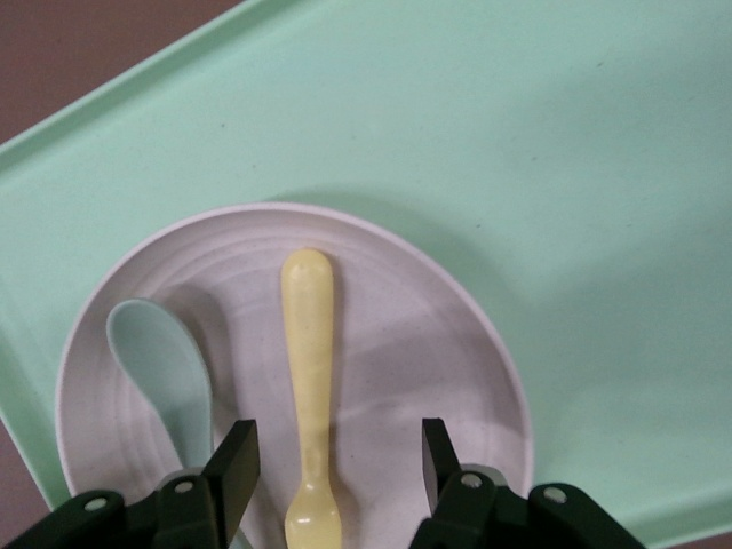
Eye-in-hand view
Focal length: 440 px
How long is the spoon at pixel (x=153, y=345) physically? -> I'd guess 2.9 inches.
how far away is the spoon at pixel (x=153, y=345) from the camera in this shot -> Close to 7.4 inches.
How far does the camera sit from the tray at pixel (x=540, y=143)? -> About 6.8 inches.
